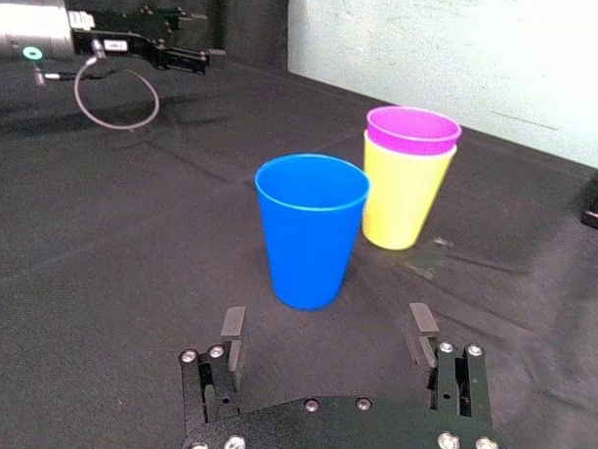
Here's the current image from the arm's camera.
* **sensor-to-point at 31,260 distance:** 269 mm
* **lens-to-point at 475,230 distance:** 325 mm
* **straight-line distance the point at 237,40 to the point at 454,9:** 504 mm
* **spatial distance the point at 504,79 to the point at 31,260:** 778 mm
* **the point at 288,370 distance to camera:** 206 mm
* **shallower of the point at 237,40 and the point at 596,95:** the point at 596,95
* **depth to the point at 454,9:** 732 mm
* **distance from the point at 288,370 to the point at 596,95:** 700 mm
